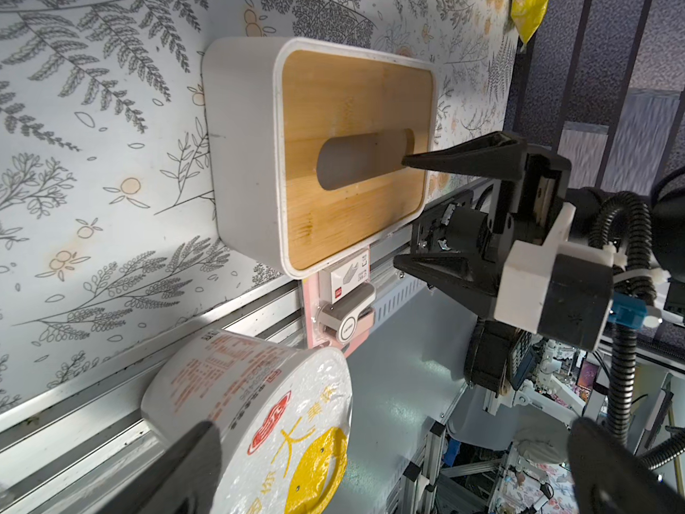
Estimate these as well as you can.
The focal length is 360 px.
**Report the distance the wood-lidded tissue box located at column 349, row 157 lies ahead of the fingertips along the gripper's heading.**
6.4 in ahead.

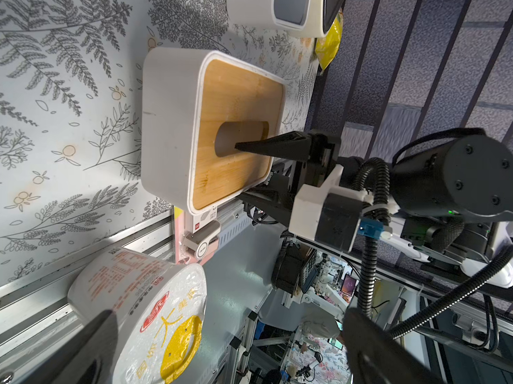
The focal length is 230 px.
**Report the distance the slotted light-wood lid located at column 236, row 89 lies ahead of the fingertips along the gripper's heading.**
5.9 in ahead.

